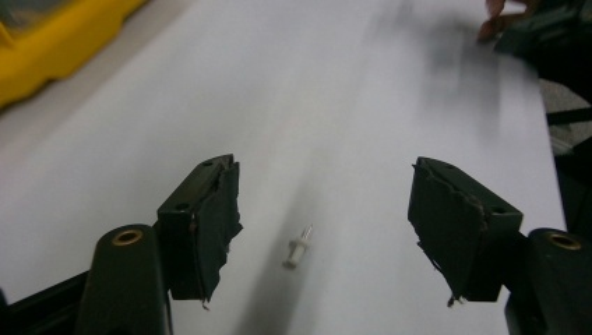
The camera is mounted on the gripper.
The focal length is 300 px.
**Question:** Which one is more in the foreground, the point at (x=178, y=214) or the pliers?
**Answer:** This photo doesn't show any pliers.

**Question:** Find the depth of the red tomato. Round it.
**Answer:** I can't spot any red tomato.

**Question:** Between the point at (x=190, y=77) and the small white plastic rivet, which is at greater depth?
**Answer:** The point at (x=190, y=77).

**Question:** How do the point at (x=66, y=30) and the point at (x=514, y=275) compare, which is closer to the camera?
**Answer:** The point at (x=514, y=275) is nearer the lens.

